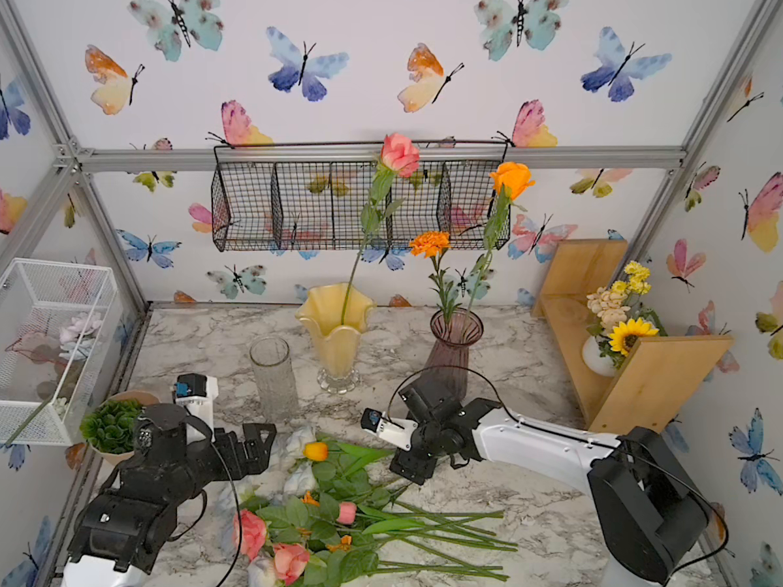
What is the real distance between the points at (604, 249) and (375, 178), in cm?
53.9
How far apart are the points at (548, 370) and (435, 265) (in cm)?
42.2
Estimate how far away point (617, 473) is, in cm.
48.5
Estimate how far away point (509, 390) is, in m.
1.08
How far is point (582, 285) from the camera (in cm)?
113.7
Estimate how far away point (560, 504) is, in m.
0.91
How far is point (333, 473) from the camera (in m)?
0.92
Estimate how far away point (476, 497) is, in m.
0.92
